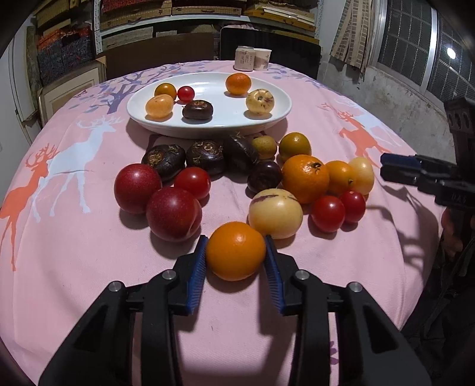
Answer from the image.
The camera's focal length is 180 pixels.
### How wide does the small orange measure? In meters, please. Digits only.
0.03

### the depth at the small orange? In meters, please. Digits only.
0.09

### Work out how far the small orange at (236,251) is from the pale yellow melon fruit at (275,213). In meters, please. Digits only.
0.04

